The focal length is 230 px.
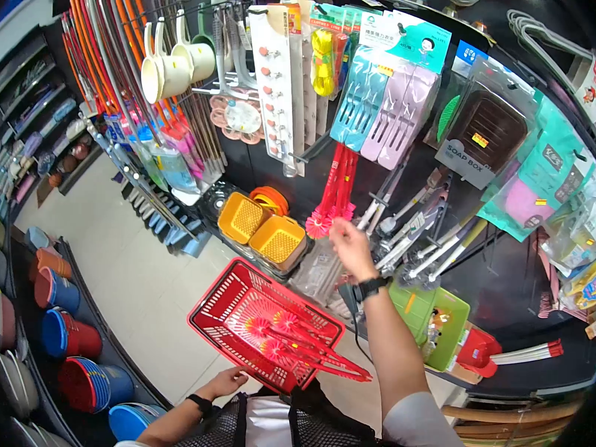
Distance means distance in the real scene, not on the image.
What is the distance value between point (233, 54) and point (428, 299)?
124.2 centimetres

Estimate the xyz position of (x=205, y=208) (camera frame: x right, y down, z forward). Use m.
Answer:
(-0.594, -0.097, 1.391)

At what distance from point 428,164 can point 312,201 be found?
0.755m

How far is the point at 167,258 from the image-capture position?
1.656 meters

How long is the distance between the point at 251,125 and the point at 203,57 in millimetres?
343

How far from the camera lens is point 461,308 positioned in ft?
3.429

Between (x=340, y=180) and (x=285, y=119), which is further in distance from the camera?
(x=340, y=180)

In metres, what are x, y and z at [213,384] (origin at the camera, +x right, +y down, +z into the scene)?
(-0.199, 0.401, 0.435)

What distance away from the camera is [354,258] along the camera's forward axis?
1.506ft

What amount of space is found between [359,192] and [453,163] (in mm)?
716

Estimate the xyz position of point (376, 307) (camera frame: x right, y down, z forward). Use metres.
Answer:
(0.148, 0.159, 0.396)

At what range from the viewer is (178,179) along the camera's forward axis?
48.96 inches

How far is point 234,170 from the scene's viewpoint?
1.475 m

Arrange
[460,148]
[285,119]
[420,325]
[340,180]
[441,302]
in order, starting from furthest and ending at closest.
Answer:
1. [441,302]
2. [420,325]
3. [340,180]
4. [285,119]
5. [460,148]

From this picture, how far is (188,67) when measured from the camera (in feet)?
1.683

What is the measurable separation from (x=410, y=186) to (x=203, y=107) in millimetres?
925

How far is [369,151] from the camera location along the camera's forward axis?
0.296m

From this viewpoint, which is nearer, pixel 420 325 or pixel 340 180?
pixel 340 180

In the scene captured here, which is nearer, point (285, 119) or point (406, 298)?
point (285, 119)

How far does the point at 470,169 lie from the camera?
0.829 ft

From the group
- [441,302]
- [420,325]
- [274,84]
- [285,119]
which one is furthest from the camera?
[441,302]

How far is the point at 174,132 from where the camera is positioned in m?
1.016

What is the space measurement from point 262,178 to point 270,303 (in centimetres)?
76.1
